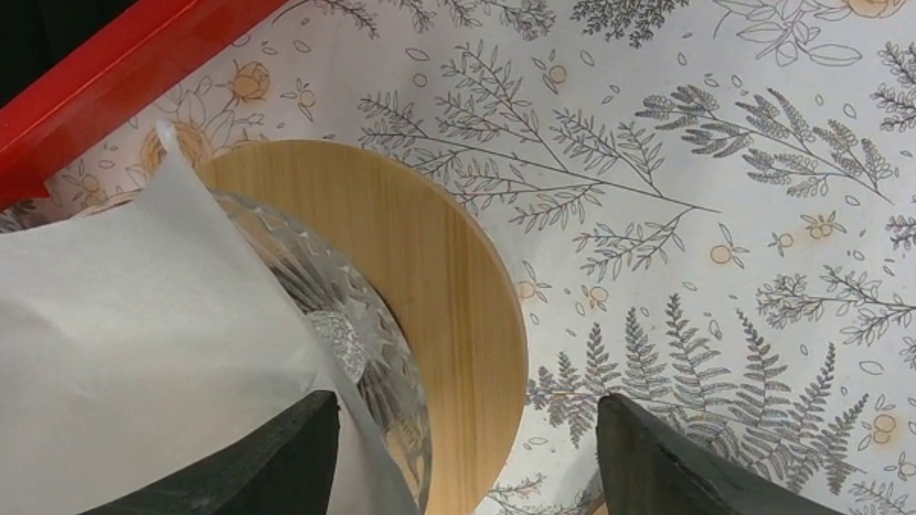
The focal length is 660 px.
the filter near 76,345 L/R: left
